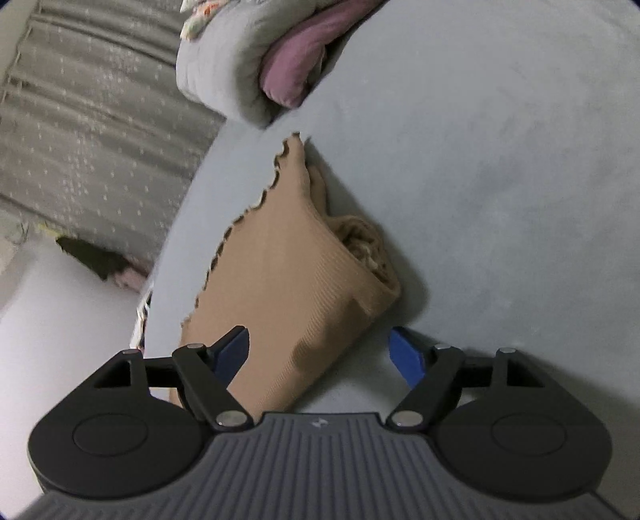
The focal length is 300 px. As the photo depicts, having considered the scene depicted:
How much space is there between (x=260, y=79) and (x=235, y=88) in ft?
0.144

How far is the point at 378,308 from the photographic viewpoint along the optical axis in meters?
0.125

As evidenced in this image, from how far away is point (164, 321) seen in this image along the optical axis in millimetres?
735

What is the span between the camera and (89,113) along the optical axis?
163.2 cm

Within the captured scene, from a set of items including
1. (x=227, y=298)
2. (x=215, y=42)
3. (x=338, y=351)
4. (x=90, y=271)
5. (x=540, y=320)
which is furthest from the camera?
(x=90, y=271)

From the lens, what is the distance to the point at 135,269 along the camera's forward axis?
7.565ft

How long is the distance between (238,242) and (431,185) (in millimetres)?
243

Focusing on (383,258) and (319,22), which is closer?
(383,258)

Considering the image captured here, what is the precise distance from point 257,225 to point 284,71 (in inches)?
9.79

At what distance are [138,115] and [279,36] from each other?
216.8 centimetres

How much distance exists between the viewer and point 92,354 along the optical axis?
5.544ft

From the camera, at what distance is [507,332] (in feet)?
0.322

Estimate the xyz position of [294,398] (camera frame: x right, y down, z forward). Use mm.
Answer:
(-17, 82, 167)

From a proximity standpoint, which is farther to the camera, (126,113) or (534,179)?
(126,113)

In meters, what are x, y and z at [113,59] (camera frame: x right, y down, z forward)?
(-1.599, -1.557, 1.463)

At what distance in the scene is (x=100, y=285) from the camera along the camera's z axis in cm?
216.4

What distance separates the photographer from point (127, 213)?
222.8 centimetres

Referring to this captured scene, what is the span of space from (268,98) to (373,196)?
0.393 metres

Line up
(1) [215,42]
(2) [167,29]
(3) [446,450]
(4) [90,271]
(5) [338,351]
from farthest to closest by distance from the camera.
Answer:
(4) [90,271] → (2) [167,29] → (1) [215,42] → (5) [338,351] → (3) [446,450]

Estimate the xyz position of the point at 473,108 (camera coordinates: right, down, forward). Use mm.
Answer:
(90, -90, 142)

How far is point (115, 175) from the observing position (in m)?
2.013

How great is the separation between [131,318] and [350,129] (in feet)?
8.646
